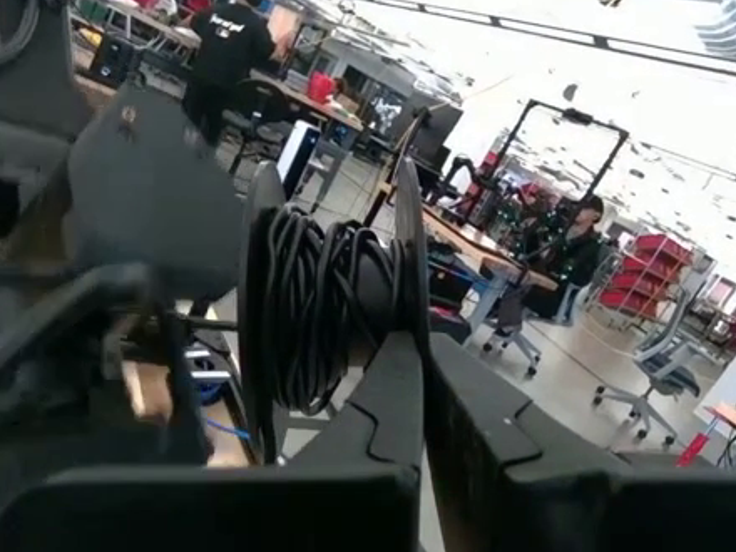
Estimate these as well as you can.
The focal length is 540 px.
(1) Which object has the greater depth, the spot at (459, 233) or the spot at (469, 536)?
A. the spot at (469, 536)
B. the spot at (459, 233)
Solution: B.
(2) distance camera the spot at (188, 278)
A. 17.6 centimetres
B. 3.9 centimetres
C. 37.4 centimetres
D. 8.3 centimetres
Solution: A.
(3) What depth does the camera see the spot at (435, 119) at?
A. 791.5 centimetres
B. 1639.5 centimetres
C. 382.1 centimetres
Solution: C.
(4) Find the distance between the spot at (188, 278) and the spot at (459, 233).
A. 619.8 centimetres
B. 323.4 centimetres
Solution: B.
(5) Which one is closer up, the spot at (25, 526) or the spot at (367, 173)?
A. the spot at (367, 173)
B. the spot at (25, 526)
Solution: B.
